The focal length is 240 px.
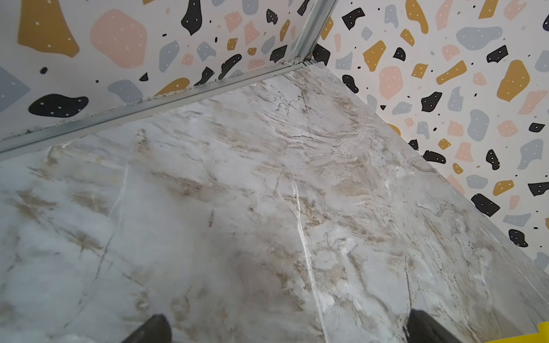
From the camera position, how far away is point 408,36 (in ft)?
1.571

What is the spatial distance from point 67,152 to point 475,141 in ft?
2.114

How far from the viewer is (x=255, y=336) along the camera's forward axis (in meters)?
0.181

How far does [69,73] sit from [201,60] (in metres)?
0.166

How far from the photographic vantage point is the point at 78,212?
18.8 cm

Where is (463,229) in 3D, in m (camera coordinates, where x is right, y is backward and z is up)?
(0.339, -0.400, -0.096)

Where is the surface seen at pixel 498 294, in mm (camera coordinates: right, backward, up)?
(348, -336, -178)

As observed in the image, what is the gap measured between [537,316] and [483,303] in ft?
0.464

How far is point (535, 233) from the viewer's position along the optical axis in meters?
0.471

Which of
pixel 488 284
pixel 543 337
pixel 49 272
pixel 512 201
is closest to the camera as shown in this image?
pixel 49 272

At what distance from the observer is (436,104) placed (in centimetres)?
49.2

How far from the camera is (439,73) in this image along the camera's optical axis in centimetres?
47.1

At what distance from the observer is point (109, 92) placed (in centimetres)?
30.0

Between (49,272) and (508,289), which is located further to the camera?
(508,289)

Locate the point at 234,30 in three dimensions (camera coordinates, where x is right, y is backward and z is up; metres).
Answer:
(-0.060, -0.392, 0.201)

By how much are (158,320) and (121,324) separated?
10.1 centimetres

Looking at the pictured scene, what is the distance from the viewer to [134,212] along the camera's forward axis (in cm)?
20.3

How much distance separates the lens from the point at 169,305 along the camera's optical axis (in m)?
0.173

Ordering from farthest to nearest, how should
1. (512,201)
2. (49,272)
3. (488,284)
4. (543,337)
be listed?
(512,201) > (488,284) > (543,337) > (49,272)

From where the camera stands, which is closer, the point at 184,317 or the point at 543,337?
the point at 184,317

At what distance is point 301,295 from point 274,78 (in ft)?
1.061

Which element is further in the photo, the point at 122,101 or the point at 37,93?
the point at 122,101

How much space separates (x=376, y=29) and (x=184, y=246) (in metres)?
0.533
